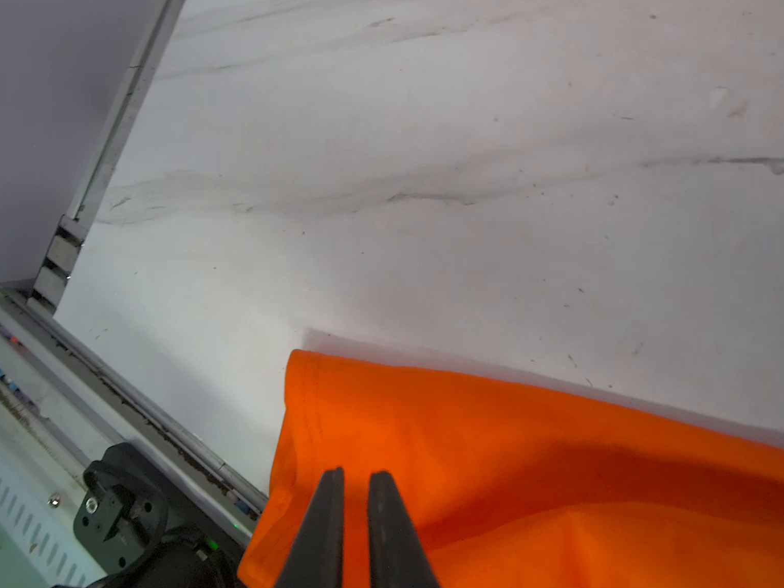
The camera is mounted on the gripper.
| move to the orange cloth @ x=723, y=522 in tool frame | right by 133 mm, down by 39 mm, forward by 15 mm |
